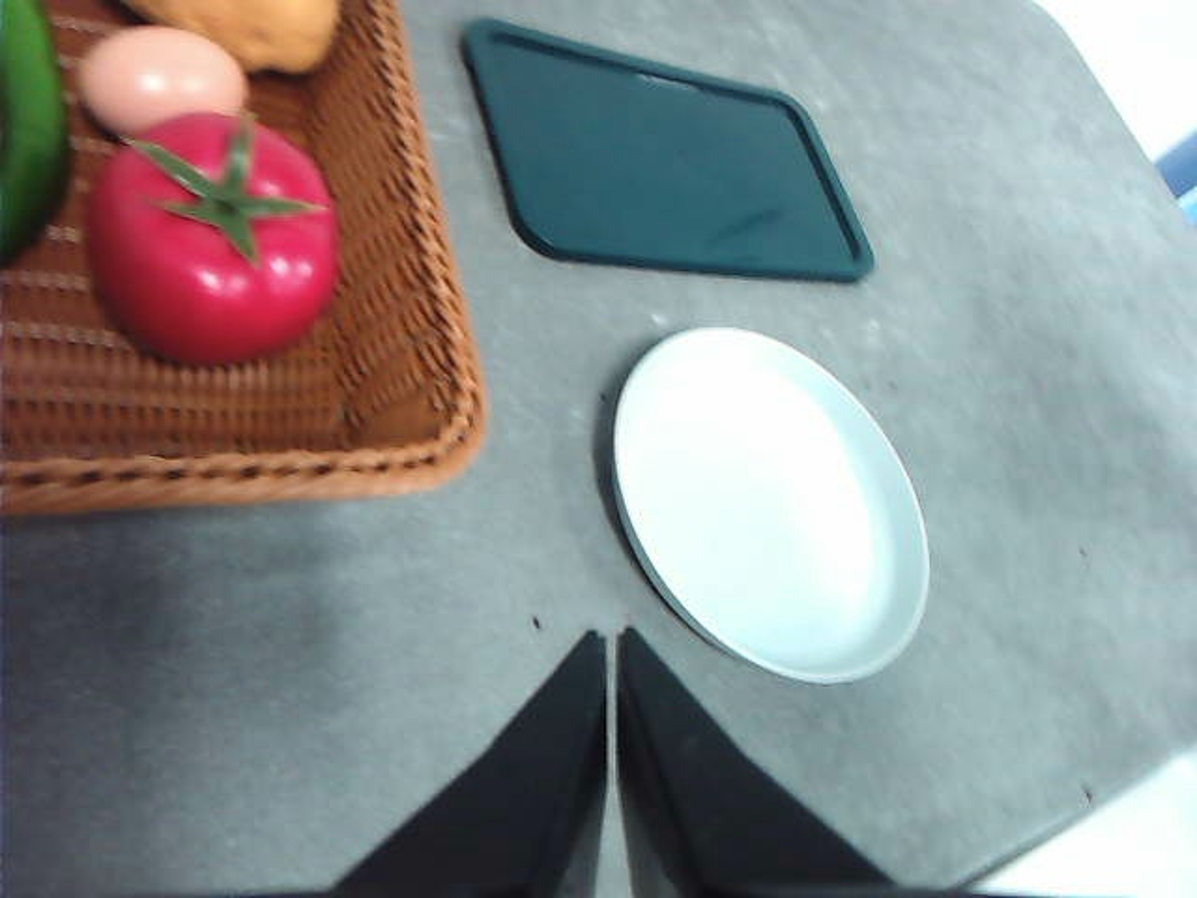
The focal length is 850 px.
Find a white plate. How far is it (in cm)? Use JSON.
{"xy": [771, 513], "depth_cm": 42.9}
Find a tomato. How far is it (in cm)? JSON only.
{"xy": [210, 251], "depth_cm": 26.7}
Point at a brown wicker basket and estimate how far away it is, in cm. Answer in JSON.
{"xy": [371, 410], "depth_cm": 32.6}
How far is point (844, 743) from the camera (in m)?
0.389
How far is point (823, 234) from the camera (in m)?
0.569
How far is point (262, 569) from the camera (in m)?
0.301
